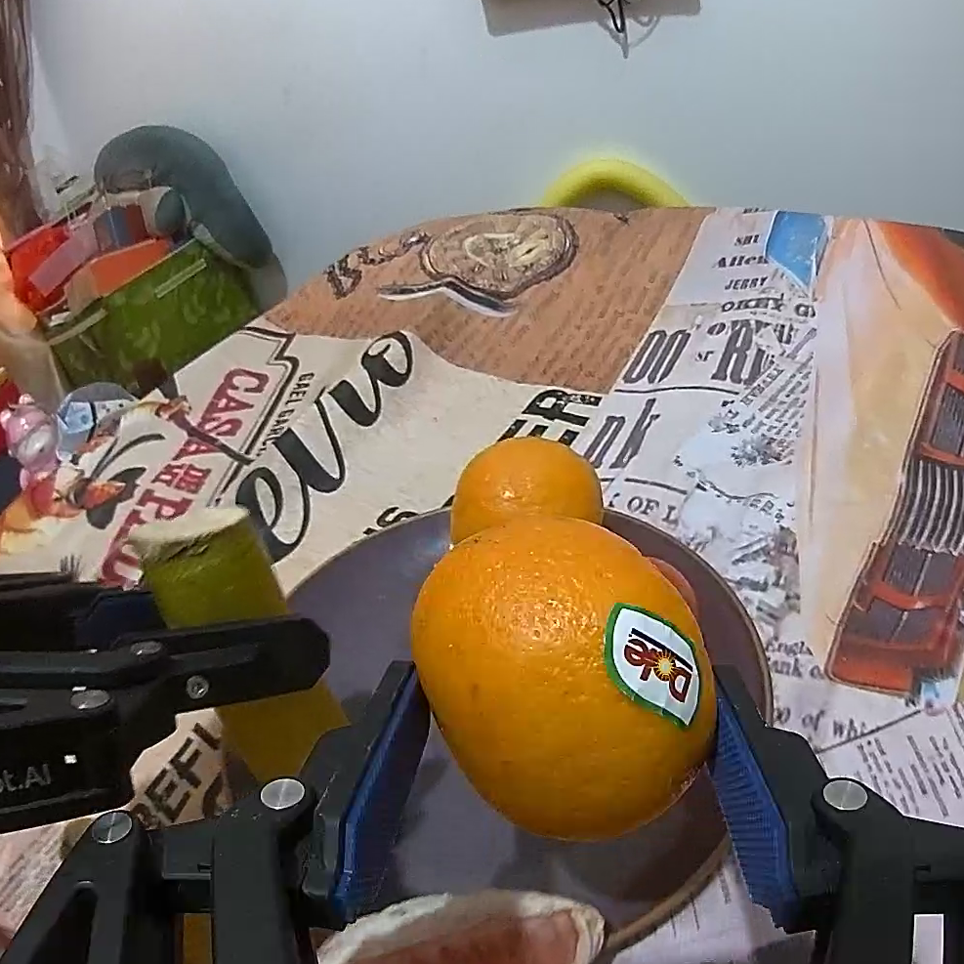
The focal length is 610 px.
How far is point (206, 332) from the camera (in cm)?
129.2
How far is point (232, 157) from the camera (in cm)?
116.5
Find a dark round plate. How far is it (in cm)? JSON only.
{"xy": [458, 847], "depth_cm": 17.1}
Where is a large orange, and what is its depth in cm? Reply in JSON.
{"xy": [562, 657], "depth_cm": 8.6}
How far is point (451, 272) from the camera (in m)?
0.43
